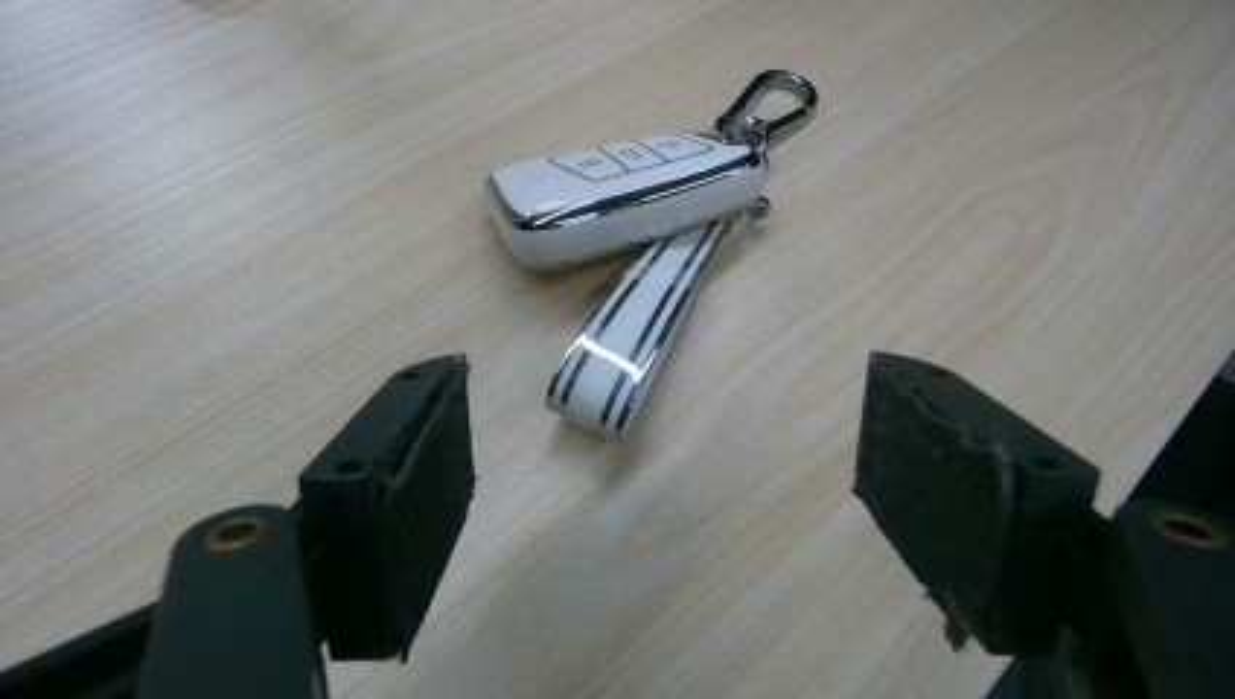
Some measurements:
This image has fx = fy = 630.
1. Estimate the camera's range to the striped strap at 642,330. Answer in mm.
The distance between the lens and the striped strap at 642,330 is 136 mm.
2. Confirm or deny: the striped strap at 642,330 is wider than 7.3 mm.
yes
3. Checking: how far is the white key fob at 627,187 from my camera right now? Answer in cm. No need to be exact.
In camera coordinates, the white key fob at 627,187 has a depth of 15 cm.
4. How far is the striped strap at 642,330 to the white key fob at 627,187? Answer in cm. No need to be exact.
The Euclidean distance from the striped strap at 642,330 to the white key fob at 627,187 measures 4 cm.
